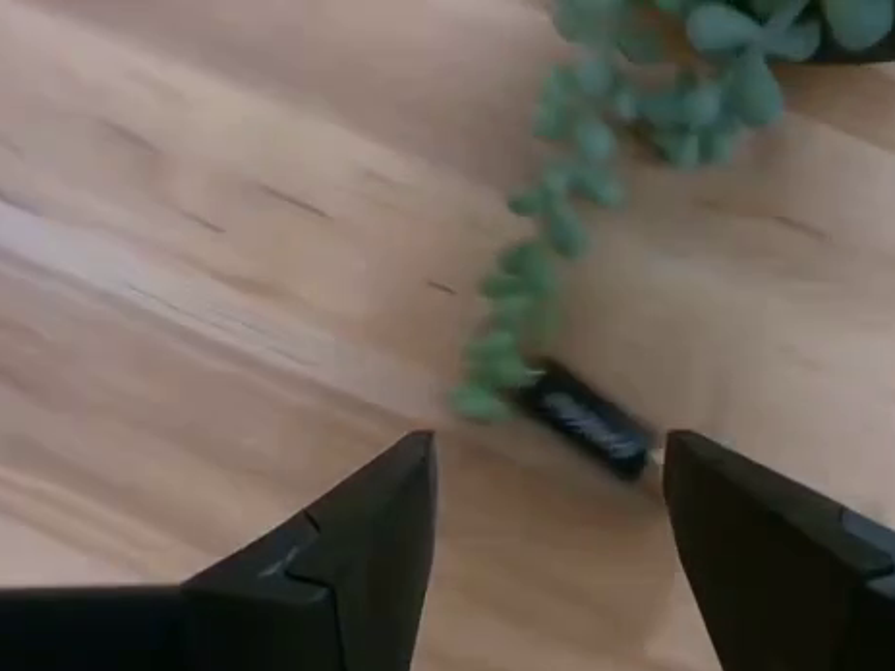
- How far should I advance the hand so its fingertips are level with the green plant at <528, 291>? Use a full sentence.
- Along the gripper's pointing direction, the green plant at <528, 291> lies ahead of the fingertips by 5.1 centimeters.
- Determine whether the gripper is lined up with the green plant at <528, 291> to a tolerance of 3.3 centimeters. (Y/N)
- Y
